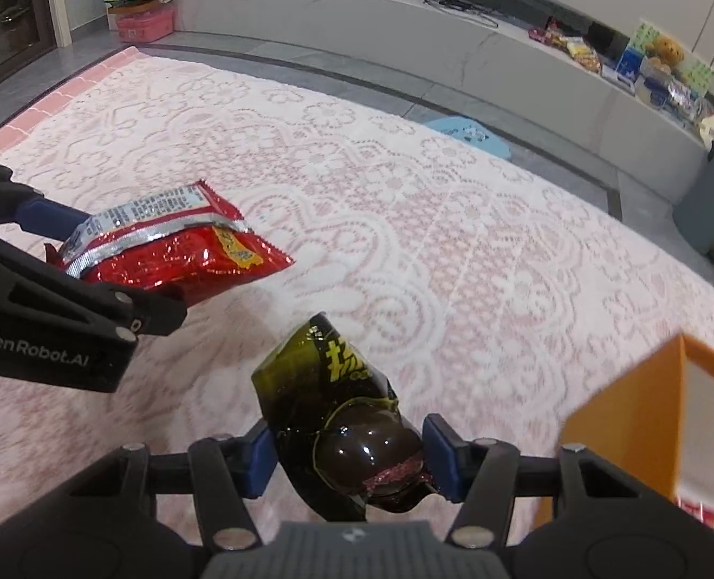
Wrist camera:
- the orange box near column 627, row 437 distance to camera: 15.8 cm.
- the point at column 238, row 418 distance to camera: 22.3 cm.
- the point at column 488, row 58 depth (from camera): 128.2 cm.
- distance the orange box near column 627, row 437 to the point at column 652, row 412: 2.0 cm.
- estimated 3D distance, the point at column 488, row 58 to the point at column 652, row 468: 153.5 cm.
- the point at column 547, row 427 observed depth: 24.0 cm.
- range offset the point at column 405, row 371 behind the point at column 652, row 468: 13.0 cm.
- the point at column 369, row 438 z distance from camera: 12.5 cm.
